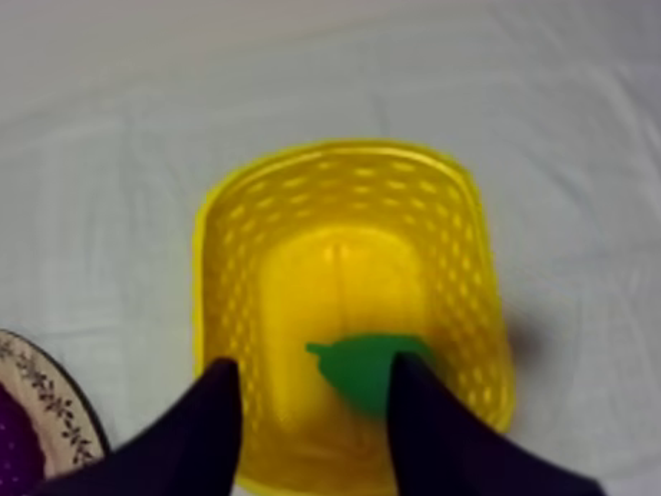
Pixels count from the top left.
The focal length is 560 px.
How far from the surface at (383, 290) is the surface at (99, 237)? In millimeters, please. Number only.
249
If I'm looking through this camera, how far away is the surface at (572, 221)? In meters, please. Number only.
0.432
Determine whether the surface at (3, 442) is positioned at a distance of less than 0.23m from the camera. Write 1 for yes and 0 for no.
0
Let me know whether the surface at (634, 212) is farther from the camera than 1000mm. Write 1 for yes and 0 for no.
0
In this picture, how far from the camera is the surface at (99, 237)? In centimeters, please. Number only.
46.0
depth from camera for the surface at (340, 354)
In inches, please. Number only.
15.5
